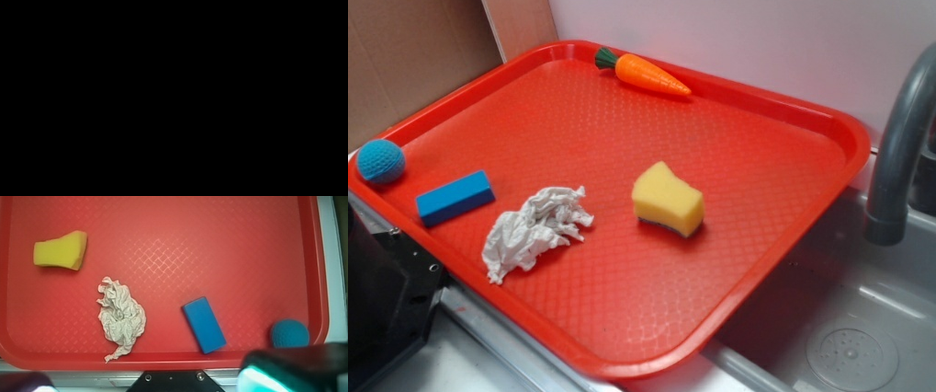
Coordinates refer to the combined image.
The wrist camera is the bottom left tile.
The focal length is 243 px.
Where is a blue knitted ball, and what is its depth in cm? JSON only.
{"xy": [288, 334], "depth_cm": 26.7}
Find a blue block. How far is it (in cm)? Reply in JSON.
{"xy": [203, 324], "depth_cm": 27.6}
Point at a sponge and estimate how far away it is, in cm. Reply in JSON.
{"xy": [60, 252], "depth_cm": 26.7}
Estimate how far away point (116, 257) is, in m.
0.292
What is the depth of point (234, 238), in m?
0.292
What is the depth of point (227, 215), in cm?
29.5
